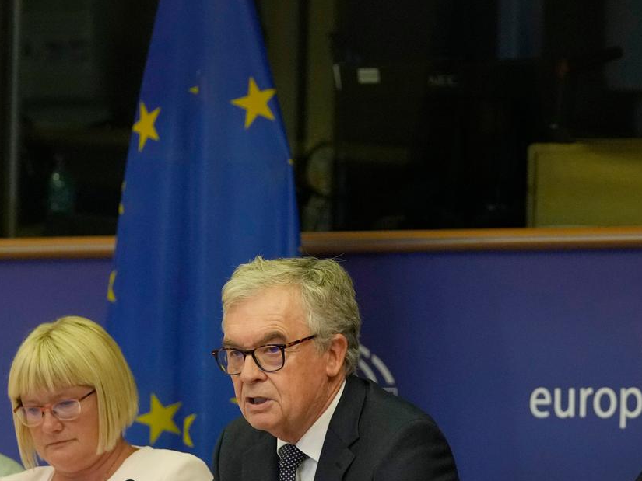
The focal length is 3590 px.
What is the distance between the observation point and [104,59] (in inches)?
528

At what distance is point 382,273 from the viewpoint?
28.4 ft

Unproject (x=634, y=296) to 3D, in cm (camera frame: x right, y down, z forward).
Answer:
(73, 13, 833)

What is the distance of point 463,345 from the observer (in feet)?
27.9

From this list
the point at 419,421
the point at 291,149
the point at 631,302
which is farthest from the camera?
the point at 291,149

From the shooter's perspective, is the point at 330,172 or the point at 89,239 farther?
the point at 330,172

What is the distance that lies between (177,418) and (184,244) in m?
0.51

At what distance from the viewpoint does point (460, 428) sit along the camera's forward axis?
8.45 m

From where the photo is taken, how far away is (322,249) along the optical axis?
874 cm

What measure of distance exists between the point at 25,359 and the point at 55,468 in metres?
0.24

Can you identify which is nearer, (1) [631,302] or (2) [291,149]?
(1) [631,302]

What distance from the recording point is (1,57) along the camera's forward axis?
11.7m

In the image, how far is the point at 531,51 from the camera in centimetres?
1322

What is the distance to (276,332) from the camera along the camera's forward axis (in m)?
6.83

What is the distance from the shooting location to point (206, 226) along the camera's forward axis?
8727mm

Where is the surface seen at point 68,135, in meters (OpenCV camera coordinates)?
(-0.90, -0.37, 12.87)

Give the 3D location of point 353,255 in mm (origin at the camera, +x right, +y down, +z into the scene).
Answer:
(79, 36, 8701)

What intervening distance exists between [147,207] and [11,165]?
2.76 metres

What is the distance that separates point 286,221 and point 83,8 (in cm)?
504

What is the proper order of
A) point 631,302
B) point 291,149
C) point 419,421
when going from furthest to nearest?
point 291,149 > point 631,302 > point 419,421

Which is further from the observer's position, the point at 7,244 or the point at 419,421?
the point at 7,244

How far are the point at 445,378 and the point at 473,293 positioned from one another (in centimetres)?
21

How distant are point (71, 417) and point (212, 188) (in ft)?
5.15
